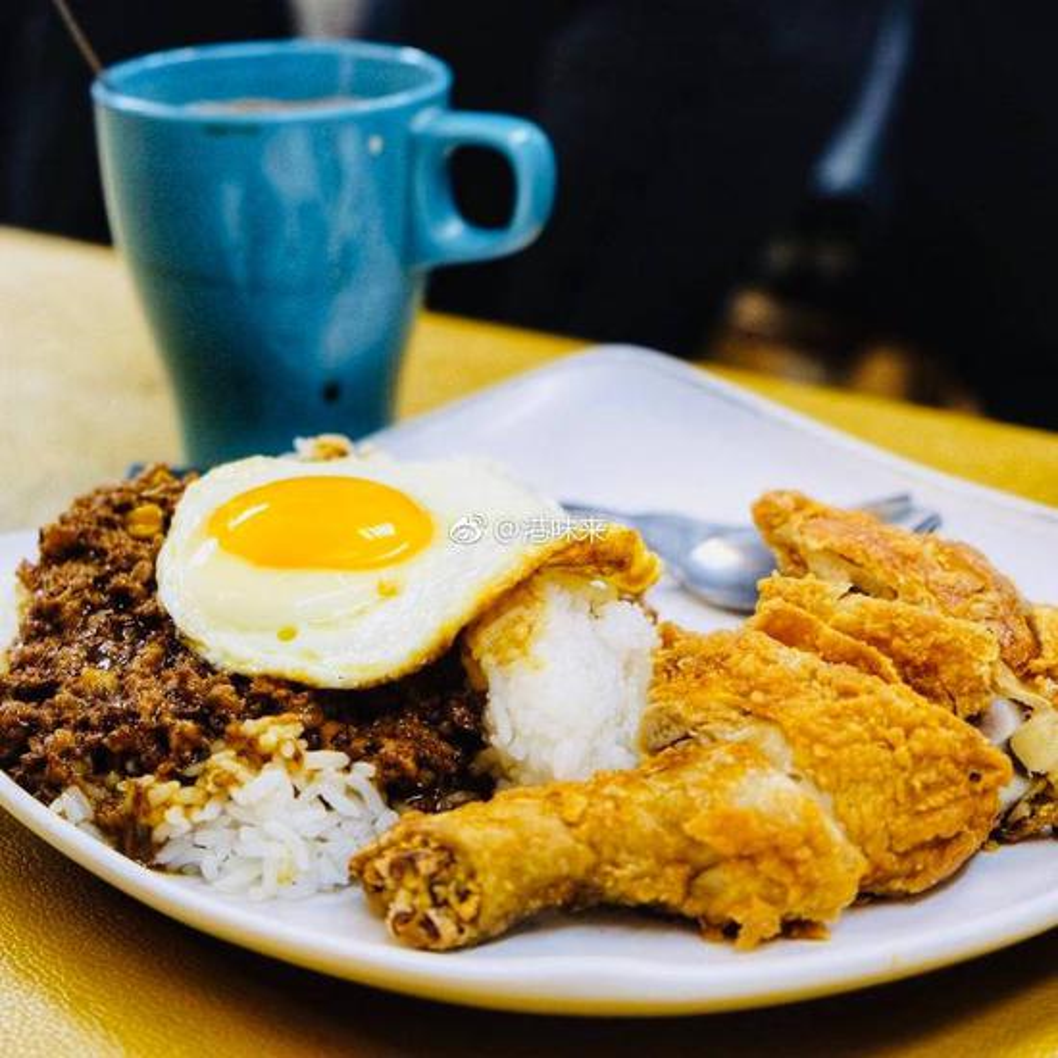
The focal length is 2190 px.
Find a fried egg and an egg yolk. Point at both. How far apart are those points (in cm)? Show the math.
Fried egg: pixel (343, 564), depth ≈ 44.9 cm
Egg yolk: pixel (322, 524), depth ≈ 45.6 cm
Offset in the image plane ≈ 1.0 cm
Depth offset = 45.6 - 44.9 = 0.7 cm
Total distance = sqrt(offset in the image plane^2 + depth offset^2) = sqrt(1.0^2 + 0.7^2) = 1.2 cm
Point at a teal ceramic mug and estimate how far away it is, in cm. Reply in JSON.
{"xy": [293, 222], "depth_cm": 55.1}
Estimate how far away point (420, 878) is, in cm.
38.1
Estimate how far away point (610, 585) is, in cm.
46.6
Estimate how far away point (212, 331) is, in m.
0.569
